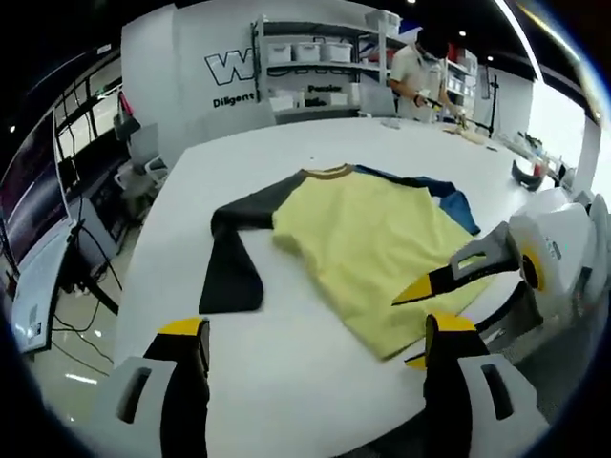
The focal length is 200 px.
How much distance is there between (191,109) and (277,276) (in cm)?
262.1

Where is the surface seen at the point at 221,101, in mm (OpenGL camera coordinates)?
(-1103, 1593, -1993)

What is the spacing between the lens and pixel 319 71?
220.0cm

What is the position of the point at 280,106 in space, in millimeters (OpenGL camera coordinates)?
(-314, 1287, -1834)

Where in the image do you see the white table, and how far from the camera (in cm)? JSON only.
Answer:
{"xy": [287, 381], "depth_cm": 15.7}

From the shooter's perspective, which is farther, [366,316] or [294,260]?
[294,260]

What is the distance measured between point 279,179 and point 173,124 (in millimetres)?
2383

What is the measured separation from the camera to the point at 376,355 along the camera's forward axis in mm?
171

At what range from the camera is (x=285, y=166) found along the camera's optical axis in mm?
533

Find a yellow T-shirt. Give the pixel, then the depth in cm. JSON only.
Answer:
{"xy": [368, 242], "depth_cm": 29.3}

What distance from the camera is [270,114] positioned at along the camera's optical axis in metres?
1.055

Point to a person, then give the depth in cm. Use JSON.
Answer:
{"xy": [415, 76], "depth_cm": 97.4}

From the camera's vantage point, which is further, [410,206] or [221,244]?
[410,206]

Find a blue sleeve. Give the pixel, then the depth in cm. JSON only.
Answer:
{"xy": [453, 200], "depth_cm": 36.0}

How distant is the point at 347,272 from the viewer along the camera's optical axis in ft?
0.837

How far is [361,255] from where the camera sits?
0.903 ft

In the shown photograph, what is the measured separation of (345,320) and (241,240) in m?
0.200

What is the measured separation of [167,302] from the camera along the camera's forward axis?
0.222 metres

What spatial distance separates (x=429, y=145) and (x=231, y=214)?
2.683 feet

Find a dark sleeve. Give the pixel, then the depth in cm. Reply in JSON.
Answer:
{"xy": [234, 262], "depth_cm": 27.0}

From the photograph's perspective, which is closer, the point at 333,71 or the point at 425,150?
the point at 425,150

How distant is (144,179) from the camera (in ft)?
4.711
